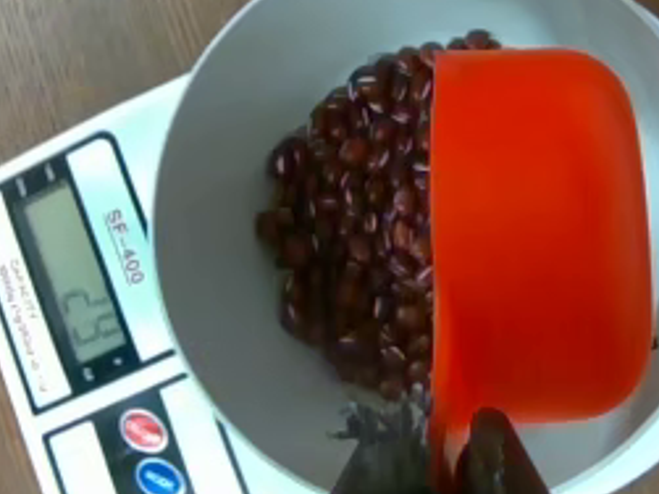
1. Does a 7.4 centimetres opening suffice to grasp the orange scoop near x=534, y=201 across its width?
yes
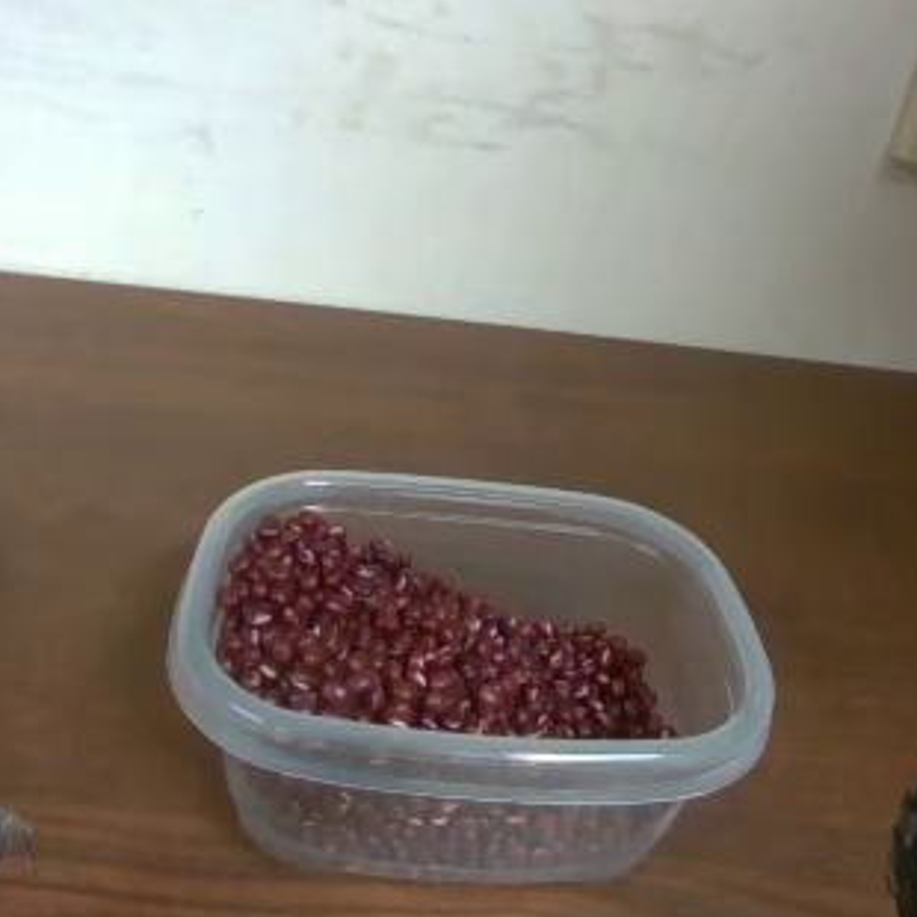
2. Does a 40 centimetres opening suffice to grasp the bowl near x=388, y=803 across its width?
yes
